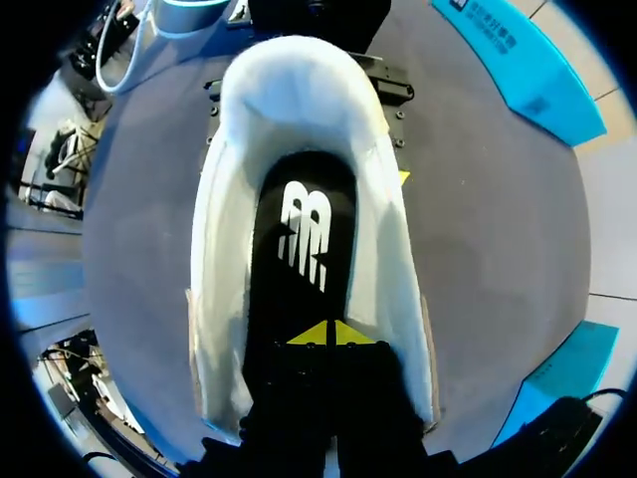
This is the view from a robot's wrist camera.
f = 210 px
> How far away does the spot at (394, 87) sit from the point where this was shot?
(1) 6.0 cm (2) 15.7 cm (3) 3.7 cm (4) 9.7 cm
(4) 9.7 cm
> How much more distant from the viewpoint is the spot at (449, 268) than the spot at (338, 227)?
(1) 8.7 cm (2) 4.5 cm
(2) 4.5 cm
> hey which is further back, the black insole at (304, 240) or the spot at (175, 292)
(1) the spot at (175, 292) (2) the black insole at (304, 240)
(1) the spot at (175, 292)
